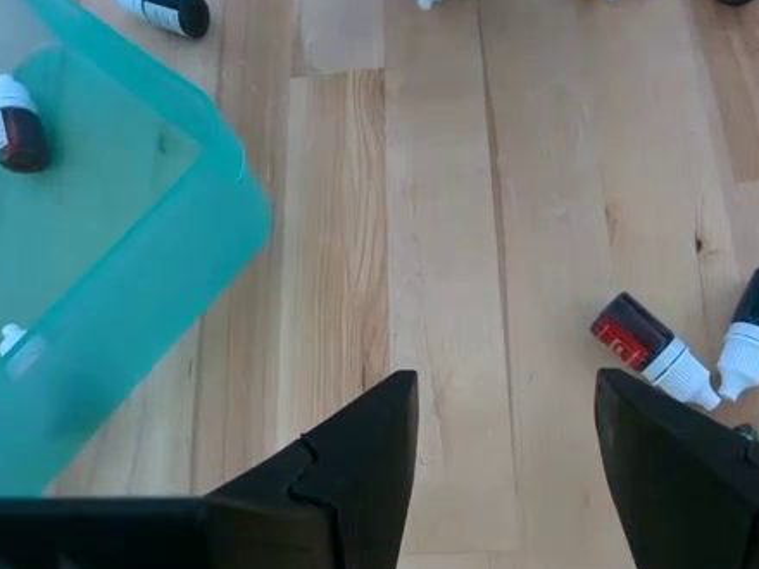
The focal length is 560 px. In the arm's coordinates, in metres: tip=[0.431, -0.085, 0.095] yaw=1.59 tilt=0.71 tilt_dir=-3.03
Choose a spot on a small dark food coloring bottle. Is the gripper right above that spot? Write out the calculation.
Small dark food coloring bottle: pixel (16, 130)
Where the gripper would land: (509, 448)
Offset right in the picture ≈ -0.209 m
Offset up in the picture ≈ 0.134 m
Picture right, in the arm's axes = (cos(yaw), sin(yaw)) = (cos(1.59), sin(1.59)) = (-0.019, 1.000)
Picture up, in the arm's axes = (-sin(yaw), cos(yaw)) = (-1.000, -0.019)
Move = offset right × picture right + offset up × picture up = -0.209 × (-0.019, 1.000) + 0.134 × (-1.000, -0.019) = (-0.130, -0.212) m
New position = tip + move = (0.431, -0.085) + (-0.130, -0.212) = (0.301, -0.297) m
Distance to move = √((-0.130)² + (-0.212)²) = 0.249 m
Lined up (within 0.02 m)? 0.249 ≥ 0.02, so no
